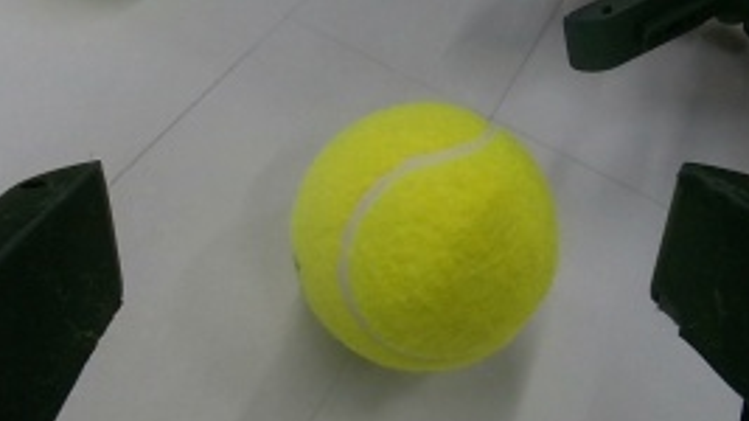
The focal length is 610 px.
Query: Range to the tennis ball near [424, 234]?
A: 24 inches
B: 5 inches
C: 53 inches
D: 11 inches
Result: B
Query: Is the width of the tennis ball near [424, 234] above 1.6 inches?
A: Yes
B: No
Result: A
